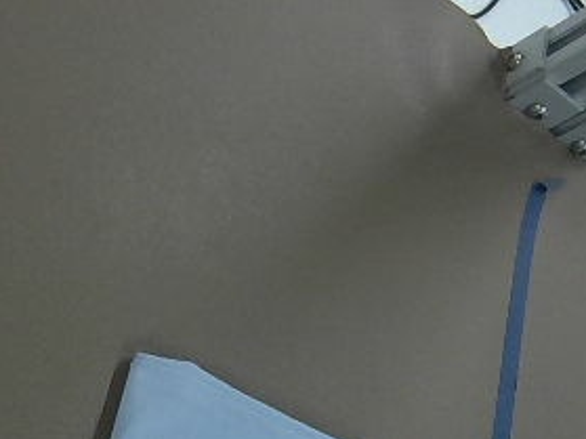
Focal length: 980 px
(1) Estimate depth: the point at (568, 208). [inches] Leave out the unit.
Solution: 19.1
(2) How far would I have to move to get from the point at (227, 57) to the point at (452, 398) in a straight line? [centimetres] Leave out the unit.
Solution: 16.0
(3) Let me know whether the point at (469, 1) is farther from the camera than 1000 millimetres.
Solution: No
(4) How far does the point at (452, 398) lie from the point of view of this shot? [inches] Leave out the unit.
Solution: 15.4
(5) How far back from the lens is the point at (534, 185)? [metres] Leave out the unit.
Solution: 0.474
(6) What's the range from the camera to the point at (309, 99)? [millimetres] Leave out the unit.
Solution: 401
